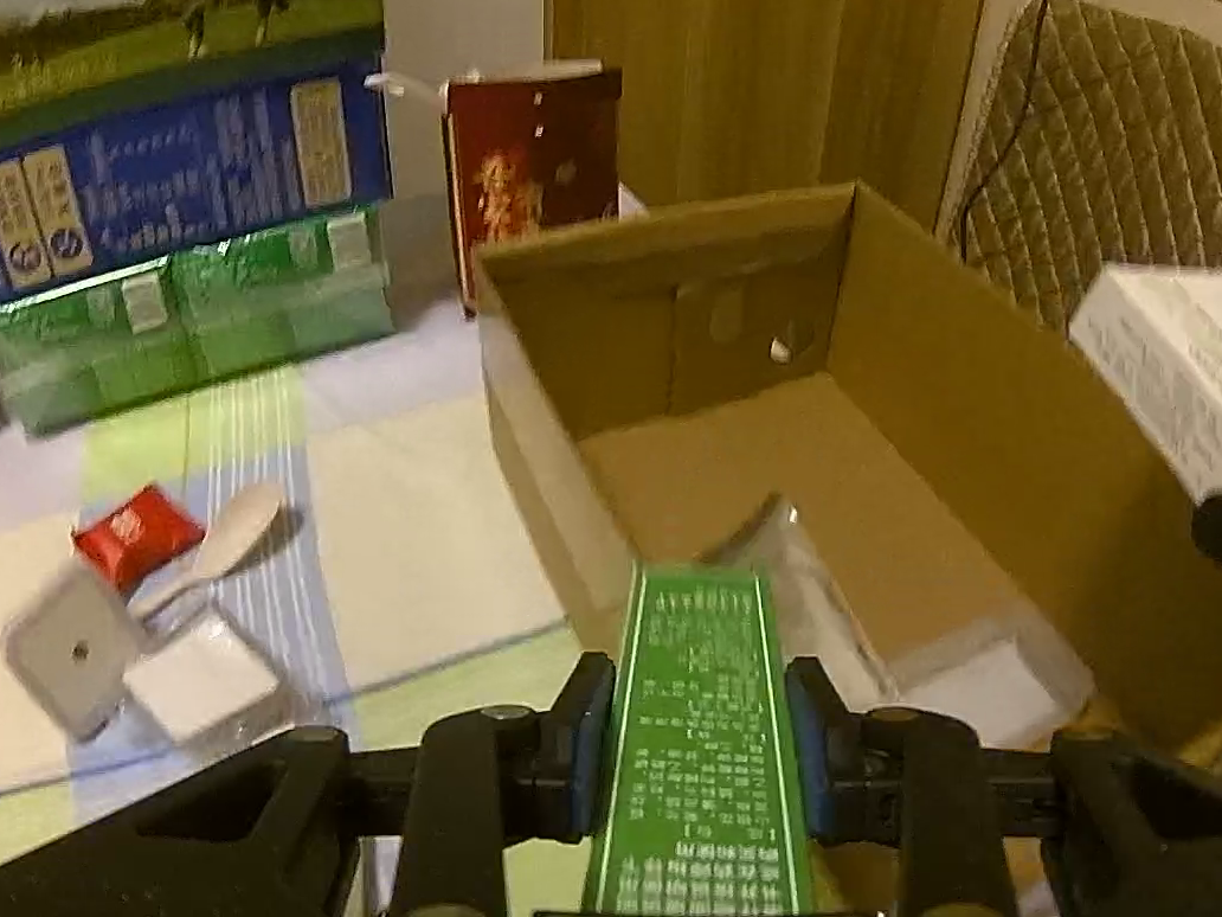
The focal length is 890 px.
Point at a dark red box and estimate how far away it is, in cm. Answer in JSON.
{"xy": [533, 164], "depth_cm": 49.3}
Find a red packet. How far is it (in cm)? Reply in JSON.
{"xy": [133, 531], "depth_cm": 38.3}
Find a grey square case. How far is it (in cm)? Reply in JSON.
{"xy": [71, 649], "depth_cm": 30.9}
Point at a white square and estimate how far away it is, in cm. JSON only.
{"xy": [201, 685], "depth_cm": 31.6}
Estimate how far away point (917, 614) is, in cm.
41.6
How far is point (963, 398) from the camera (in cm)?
43.2
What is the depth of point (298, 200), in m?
0.461
